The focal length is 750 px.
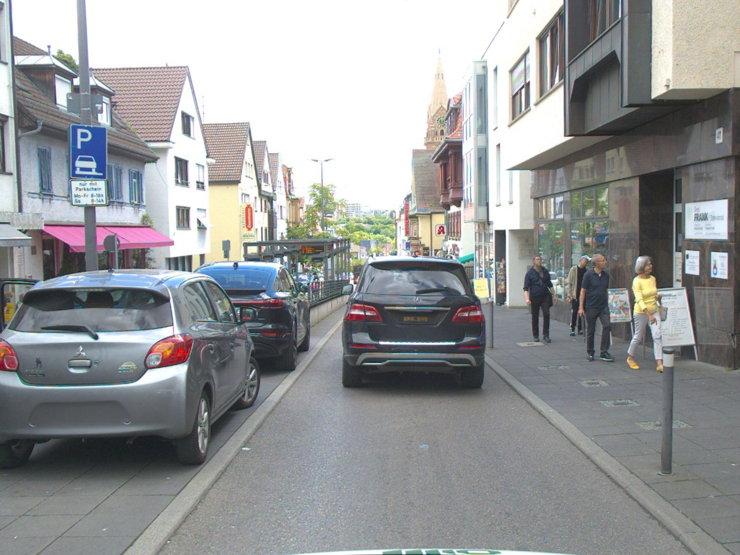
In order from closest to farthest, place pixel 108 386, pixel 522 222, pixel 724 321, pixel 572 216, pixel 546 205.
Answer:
pixel 108 386, pixel 724 321, pixel 572 216, pixel 546 205, pixel 522 222

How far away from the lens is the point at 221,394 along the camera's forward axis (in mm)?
6528

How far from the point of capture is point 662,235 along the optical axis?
13.8 meters

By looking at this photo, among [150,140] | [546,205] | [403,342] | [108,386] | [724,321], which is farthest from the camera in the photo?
[150,140]

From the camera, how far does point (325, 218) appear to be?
46.3 meters

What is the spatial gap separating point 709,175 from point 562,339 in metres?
5.44

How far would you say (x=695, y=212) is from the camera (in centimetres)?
1138

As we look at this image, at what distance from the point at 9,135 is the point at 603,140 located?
19.2 m

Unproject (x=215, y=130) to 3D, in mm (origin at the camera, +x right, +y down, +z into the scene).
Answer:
(-13498, -12253, 65873)

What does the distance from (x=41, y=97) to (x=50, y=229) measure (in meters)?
5.09

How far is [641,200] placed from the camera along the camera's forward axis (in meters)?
13.8

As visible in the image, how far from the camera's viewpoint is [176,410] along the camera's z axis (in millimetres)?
5539

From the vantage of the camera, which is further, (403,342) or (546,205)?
(546,205)

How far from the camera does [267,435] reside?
7070mm

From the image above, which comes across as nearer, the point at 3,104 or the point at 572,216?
the point at 572,216

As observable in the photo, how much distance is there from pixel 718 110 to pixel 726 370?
3472 millimetres

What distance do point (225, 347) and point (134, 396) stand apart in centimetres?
144

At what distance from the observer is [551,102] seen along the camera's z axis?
1729 centimetres

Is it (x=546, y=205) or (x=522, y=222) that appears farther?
(x=522, y=222)

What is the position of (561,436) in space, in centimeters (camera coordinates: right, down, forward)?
(182, 144, 703)

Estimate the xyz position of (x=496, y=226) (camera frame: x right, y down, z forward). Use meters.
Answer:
(5.38, -2.07, 31.56)

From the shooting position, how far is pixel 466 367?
33.0ft

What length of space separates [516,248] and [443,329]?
1992 cm
